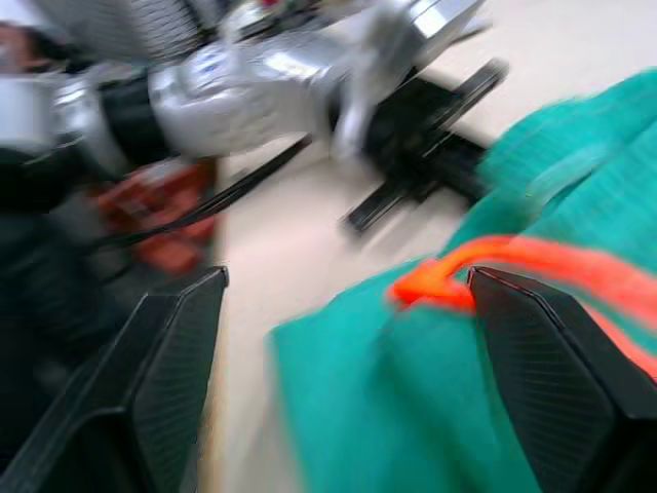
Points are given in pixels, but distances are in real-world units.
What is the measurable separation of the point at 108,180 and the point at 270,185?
0.107 meters

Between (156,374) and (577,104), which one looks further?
(577,104)

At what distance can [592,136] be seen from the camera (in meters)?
0.118

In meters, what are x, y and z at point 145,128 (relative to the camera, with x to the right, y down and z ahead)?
(-0.109, -0.069, 0.238)

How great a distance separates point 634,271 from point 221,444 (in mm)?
150

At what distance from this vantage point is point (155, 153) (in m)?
0.254

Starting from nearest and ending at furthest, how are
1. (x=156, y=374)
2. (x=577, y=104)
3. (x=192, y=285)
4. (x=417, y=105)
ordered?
(x=156, y=374) → (x=192, y=285) → (x=577, y=104) → (x=417, y=105)

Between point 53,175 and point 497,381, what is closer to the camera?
point 497,381

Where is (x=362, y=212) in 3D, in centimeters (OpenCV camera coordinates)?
(1.8, -1.7, 21.4)

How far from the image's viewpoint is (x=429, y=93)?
22.3 cm

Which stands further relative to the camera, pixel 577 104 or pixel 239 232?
pixel 239 232

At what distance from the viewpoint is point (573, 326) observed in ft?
0.221

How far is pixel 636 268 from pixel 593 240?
11 millimetres

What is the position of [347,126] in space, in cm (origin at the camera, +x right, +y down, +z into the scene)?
(1.0, -6.1, 21.0)

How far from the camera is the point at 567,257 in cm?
10.0

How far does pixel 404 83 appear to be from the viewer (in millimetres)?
227

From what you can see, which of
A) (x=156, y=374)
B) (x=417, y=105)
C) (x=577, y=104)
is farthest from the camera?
(x=417, y=105)

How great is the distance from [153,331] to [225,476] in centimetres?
10.9

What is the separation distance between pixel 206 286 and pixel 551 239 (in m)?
0.087

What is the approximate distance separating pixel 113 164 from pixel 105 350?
219 millimetres

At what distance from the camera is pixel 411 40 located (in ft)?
0.583

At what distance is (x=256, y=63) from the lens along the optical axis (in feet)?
0.718

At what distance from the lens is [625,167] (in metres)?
0.107
